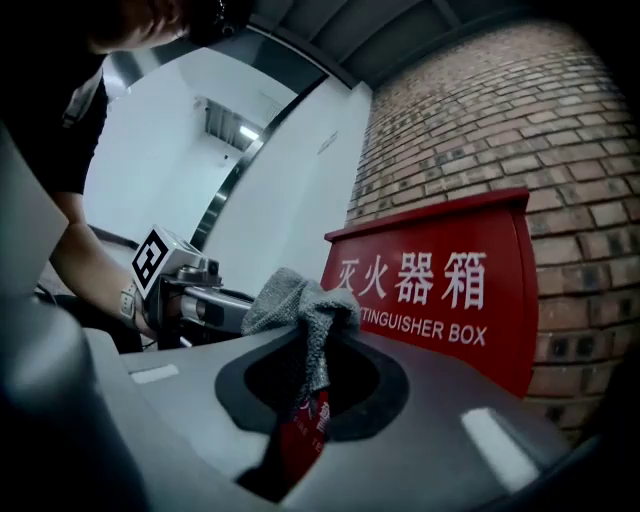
distance from camera to pixel (388, 195): 52.6 centimetres
which nearer pixel (420, 146) or pixel (417, 236): pixel (417, 236)
proximity winner pixel (205, 279) vs pixel (306, 114): pixel (205, 279)
